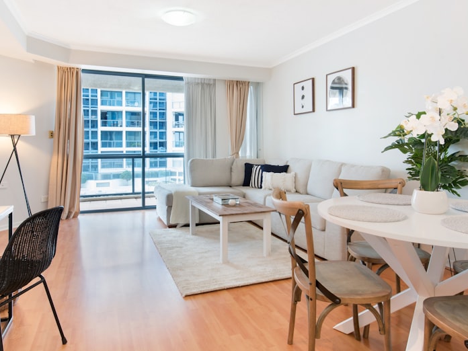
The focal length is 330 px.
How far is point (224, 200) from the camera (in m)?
3.805
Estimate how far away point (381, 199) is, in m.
2.066
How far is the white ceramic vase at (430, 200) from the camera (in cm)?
171.0
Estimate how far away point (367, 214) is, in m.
1.650
